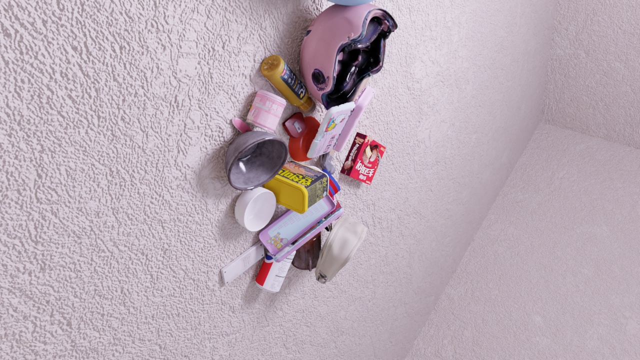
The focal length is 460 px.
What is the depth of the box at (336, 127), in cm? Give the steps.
Opposite edges: (371, 87), (307, 156)
Physical size parallel to the image plane: about 22.8 cm
Apparent size = sqrt((371 - 307)^2 + (156 - 87)^2) = 94 px
Distance = focal length * physical size / apparent size = 460 * 22.8 / 94 = 111.6 cm
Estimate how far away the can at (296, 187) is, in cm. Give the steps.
Opposite edges: (279, 204), (316, 168)
Physical size parallel to the image plane: about 12.4 cm
Apparent size = sqrt((316 - 279)^2 + (204 - 168)^2) = 52 px
Distance = focal length * physical size / apparent size = 460 * 12.4 / 52 = 109.7 cm
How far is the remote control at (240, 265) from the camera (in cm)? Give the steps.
Opposite edges: (222, 278), (264, 247)
Physical size parallel to the image plane: about 13.1 cm
Apparent size = sqrt((264 - 222)^2 + (278 - 247)^2) = 52 px
Distance = focal length * physical size / apparent size = 460 * 13.1 / 52 = 115.9 cm
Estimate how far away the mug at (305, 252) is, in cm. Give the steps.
Opposite edges: (321, 232), (308, 270)
Physical size parallel to the image plane: about 11.3 cm
Apparent size = sqrt((321 - 308)^2 + (270 - 232)^2) = 40 px
Distance = focal length * physical size / apparent size = 460 * 11.3 / 40 = 129.9 cm
